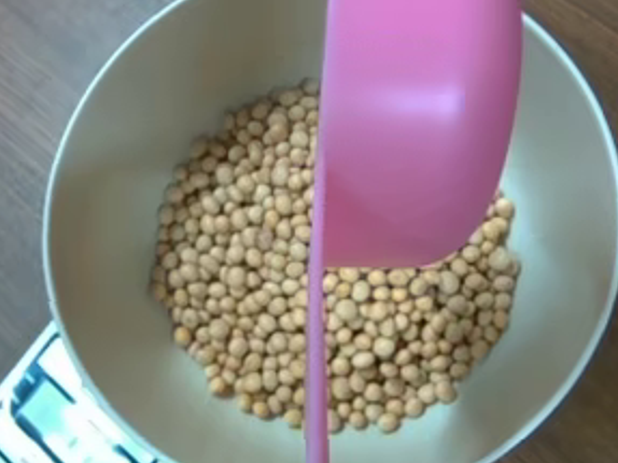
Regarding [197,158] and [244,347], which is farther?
[197,158]

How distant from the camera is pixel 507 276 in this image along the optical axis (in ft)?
0.795

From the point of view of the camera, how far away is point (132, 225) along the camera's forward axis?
248mm

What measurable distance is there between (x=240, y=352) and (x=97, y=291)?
0.172ft

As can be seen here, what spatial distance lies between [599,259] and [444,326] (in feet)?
0.197

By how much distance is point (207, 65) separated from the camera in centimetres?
24.9

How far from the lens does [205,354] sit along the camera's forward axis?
24.4 cm

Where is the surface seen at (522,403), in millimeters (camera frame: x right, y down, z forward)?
(60, 48, 192)

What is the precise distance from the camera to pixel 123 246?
0.244 m

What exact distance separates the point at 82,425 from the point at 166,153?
113 millimetres

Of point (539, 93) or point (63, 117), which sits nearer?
point (539, 93)

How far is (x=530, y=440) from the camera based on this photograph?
0.885 ft

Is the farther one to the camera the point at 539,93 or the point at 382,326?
the point at 382,326

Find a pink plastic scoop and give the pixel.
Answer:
[418, 82]

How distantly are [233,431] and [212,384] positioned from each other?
23 mm

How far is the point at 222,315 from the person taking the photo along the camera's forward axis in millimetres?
249

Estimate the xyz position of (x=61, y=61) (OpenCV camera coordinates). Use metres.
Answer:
(-0.121, -0.083, 0.349)

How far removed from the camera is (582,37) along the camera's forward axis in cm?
31.9
